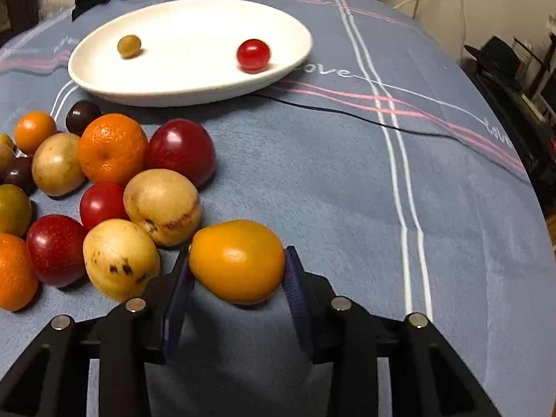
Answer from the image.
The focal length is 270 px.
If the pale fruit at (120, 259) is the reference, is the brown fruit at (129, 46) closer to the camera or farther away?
Farther.
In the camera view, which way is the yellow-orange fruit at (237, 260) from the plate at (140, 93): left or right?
Right.
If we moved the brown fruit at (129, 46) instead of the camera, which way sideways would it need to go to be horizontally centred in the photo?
Right.
